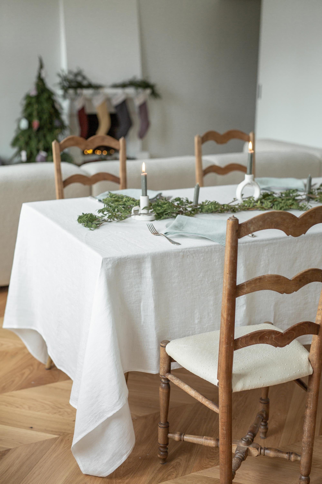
Along the viewing direction, how far away is the silver fork @ (157,233)? Roughly is fine.
Answer:
~8 feet
I'd like to know the distance between the green candle @ (250,159) and the white chair seat cushion @ (245,359). Roughly is fine.
Answer:
~3 feet
Would the green candle @ (250,159) go between two walls 0.13 feet apart? Reply YES or NO.
Answer:
YES
Tell which is farther away: the green candle @ (250,159) or the white chair seat cushion @ (245,359).
Answer:
The green candle
Is the white chair seat cushion @ (245,359) the larger one, or is the green candle @ (250,159)?
Answer:
The white chair seat cushion
